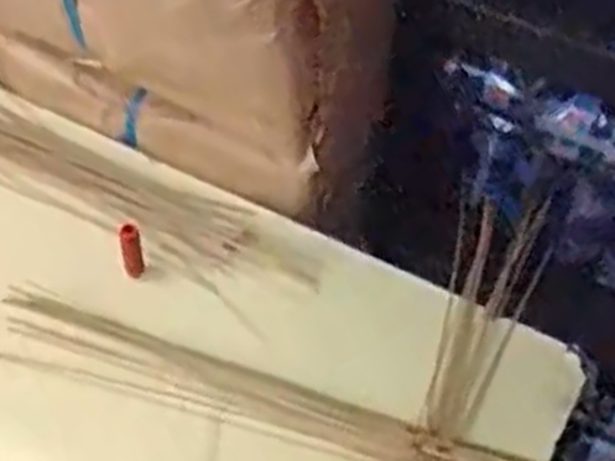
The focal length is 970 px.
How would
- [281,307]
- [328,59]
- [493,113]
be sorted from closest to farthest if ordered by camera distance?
[328,59] < [281,307] < [493,113]

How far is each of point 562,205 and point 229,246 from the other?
1.154 feet

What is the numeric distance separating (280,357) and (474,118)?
298 millimetres

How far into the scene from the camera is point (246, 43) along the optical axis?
740mm

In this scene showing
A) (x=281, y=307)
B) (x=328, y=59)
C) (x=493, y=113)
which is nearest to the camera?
(x=328, y=59)

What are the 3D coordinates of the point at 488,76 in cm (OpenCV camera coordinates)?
(16.6, -14.2, 90.4)

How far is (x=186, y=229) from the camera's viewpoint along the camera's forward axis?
859 millimetres

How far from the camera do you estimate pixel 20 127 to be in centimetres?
96.5

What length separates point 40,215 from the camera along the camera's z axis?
3.091 ft

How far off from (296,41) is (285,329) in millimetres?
251

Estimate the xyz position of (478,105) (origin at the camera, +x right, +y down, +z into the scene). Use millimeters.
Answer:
(160, -118, 924)

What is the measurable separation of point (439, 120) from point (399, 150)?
4.8 centimetres

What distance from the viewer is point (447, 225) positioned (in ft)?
3.309

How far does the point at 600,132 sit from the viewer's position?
891 mm

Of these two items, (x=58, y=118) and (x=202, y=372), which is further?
(x=58, y=118)

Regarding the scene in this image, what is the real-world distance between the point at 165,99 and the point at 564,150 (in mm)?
382

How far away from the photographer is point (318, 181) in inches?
37.15

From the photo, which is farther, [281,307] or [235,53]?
[281,307]

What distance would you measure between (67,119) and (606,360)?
61.6 centimetres

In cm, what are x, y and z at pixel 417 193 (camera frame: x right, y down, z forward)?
(10.9, -3.7, 98.2)

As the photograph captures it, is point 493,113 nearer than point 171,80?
No

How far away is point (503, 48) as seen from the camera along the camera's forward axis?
889mm

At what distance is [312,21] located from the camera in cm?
71.2
